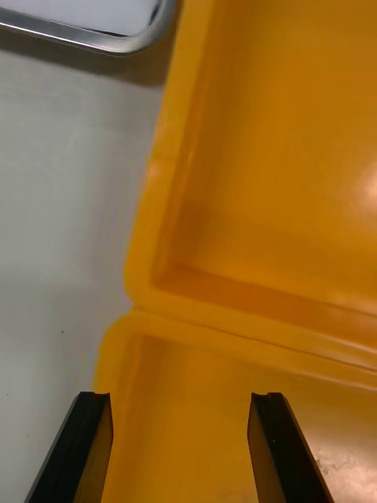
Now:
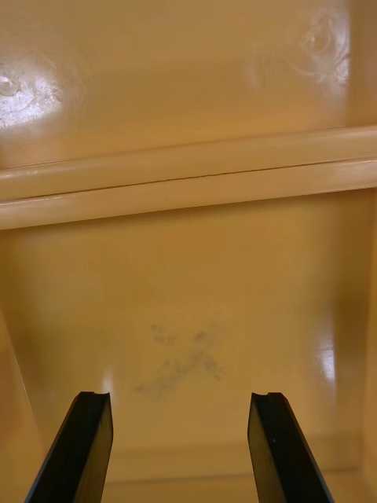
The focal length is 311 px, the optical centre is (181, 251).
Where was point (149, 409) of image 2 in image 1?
out of view
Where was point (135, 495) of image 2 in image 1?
out of view
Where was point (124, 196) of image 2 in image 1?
[343, 370]
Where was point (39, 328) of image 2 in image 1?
[160, 409]
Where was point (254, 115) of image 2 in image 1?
out of view
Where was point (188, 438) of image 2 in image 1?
out of view
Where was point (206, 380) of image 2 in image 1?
out of view
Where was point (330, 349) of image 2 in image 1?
out of view
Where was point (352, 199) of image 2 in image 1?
out of view
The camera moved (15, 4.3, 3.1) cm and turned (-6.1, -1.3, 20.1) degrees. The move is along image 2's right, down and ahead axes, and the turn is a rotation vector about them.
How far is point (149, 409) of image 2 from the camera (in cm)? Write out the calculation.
Match in image 1: out of view, so can't triangulate
Depth: about 27.7 cm
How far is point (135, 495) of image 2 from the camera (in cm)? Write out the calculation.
Match in image 1: out of view, so can't triangulate
Depth: about 29.2 cm
